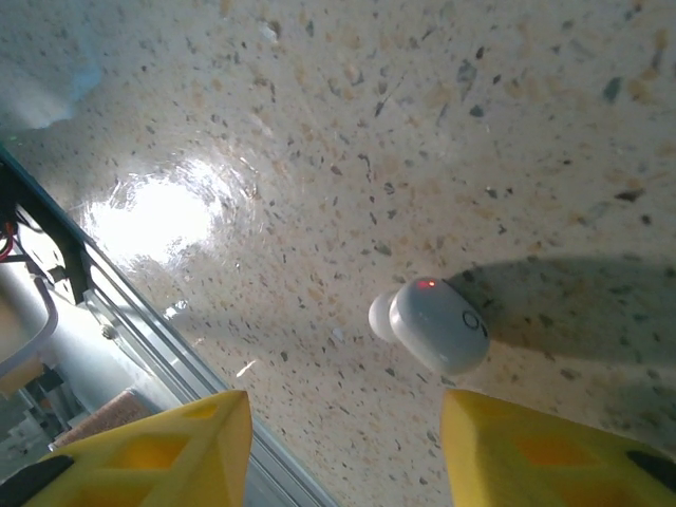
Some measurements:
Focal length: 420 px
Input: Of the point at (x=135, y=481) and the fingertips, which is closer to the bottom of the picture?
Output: The point at (x=135, y=481) is closer to the bottom edge than the fingertips.
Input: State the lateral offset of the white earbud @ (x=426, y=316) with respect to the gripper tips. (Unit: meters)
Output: Around 0.015 m right.
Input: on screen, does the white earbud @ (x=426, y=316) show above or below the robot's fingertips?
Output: The white earbud @ (x=426, y=316) appears above the robot's fingertips in the picture.
